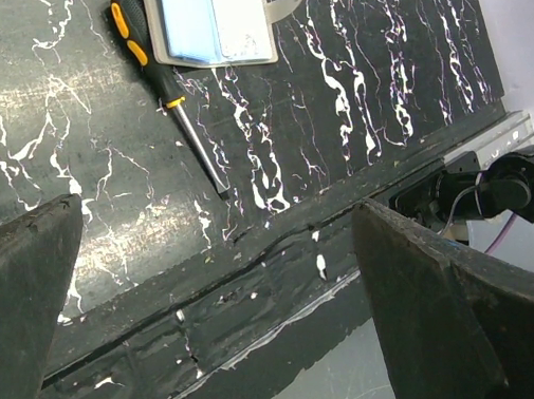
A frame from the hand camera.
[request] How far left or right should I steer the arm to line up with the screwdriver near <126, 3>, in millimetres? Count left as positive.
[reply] 73
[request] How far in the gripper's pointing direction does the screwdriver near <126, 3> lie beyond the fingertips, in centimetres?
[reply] 23.7
